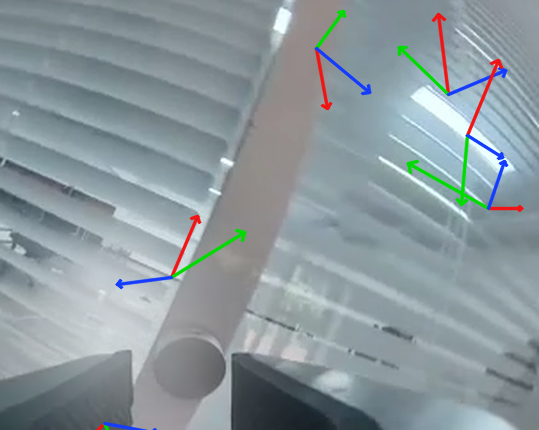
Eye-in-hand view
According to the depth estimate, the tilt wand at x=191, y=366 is 0.095 m from the camera.
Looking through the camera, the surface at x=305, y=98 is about 0.130 m away.
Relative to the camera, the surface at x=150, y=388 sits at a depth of 0.093 m.
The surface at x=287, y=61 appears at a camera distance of 0.129 m.
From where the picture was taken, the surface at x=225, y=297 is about 0.110 m away.
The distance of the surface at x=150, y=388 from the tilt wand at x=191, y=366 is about 0.022 m.
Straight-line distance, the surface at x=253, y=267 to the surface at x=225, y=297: 0.018 m.
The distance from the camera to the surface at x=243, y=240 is 0.113 m.
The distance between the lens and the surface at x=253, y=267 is 0.114 m.
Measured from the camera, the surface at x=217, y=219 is 0.111 m away.
